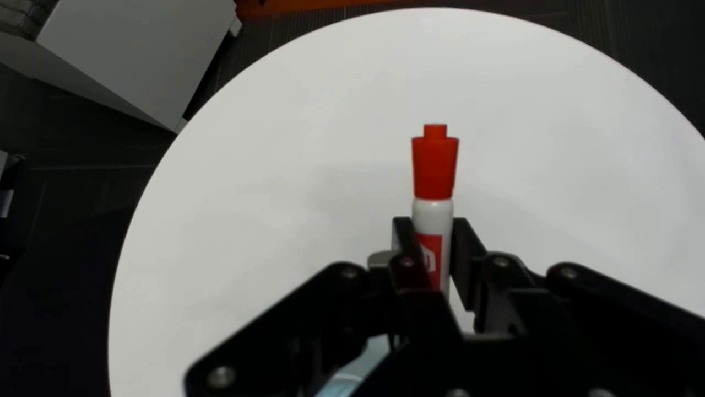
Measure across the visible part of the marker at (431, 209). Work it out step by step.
Actual size ≈ 1.5 cm
Edges: (412, 208), (452, 211)
Size in pixels = √((452 − 412)² + (211 − 208)²) = 40 px
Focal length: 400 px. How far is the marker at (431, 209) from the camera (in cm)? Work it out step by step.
Depth = focal length × actual size ÷ size in pixels = 400 × 1.5 ÷ 40 = 15.0 cm
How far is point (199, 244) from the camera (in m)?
0.42
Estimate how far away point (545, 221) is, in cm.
35.9
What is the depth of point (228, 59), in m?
1.28
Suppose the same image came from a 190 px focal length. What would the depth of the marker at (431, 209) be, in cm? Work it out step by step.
Depth = focal length × actual size ÷ size in pixels = 190 × 1.5 ÷ 40 = 7.1 cm
